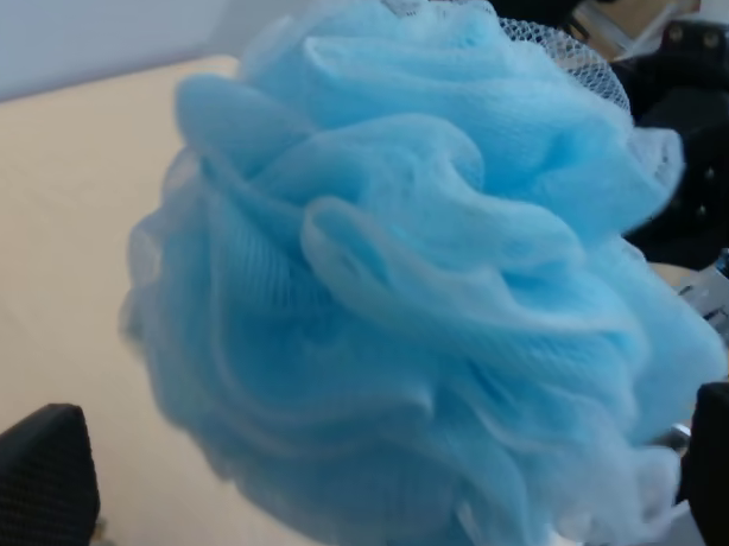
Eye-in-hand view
The real-world distance between the point at (102, 89) and the point at (64, 241) is approximately 19.0cm.
The distance from the point at (75, 344) to the point at (96, 72) is 29.4cm.
Between the point at (176, 531) and the point at (102, 89), the one that lies farther from the camera is the point at (102, 89).
For the point at (96, 72) versus the point at (116, 309), the deeper object is the point at (96, 72).
The point at (121, 369) lies at roughly 47.1cm from the camera.
The camera is separated from the point at (75, 344) by 46.5cm.
